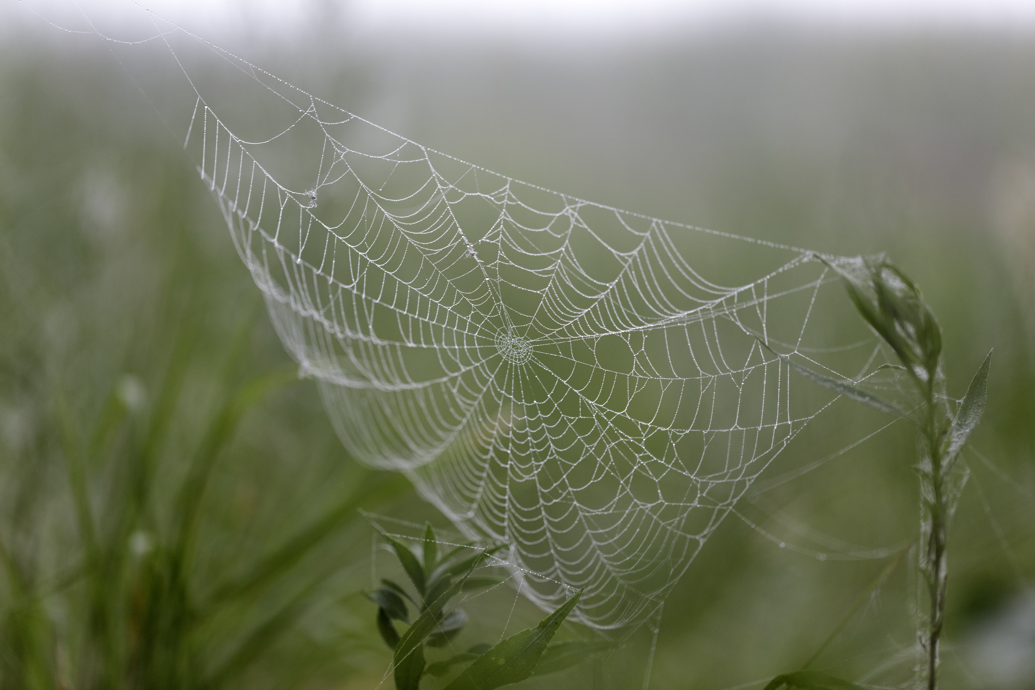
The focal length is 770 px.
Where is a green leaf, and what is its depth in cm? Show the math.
Pixel: (969, 411)
Opposite edges: (947, 466), (990, 353)
Size in the image = sqrt((990 - 947)^2 + (466 - 353)^2) = 121 px
True size ≈ 4.3 cm
Depth = focal length * true size / size in the image = 770 * 4.3 / 121 = 27.4 cm
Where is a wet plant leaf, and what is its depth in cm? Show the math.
Pixel: (844, 388)
Opposite edges: (759, 341), (912, 422)
Size in the image = sqrt((912 - 759)^2 + (422 - 341)^2) = 173 px
True size ≈ 5.9 cm
Depth = focal length * true size / size in the image = 770 * 5.9 / 173 = 26.3 cm
